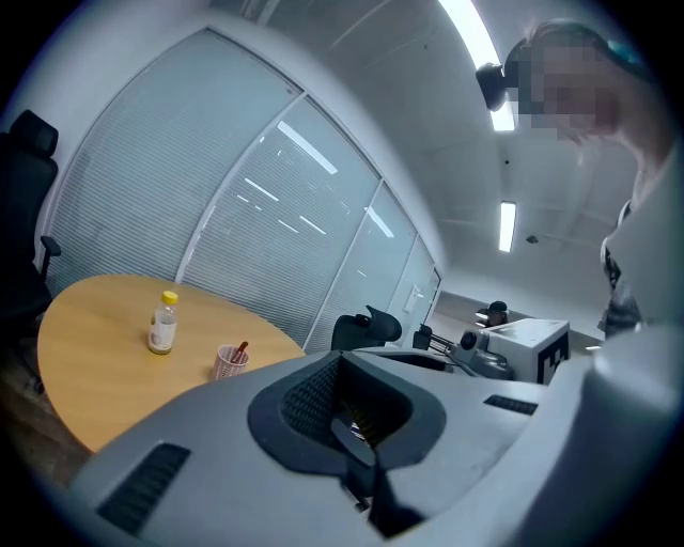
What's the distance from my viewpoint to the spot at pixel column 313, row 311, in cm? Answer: 142.9cm
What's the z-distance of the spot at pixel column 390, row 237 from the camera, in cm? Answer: 189.2cm
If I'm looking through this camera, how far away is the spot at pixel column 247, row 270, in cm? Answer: 100.7cm
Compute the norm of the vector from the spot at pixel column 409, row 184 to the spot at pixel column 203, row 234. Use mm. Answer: 2343mm
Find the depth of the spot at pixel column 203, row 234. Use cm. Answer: 78.5cm
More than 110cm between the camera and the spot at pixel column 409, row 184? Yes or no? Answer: Yes
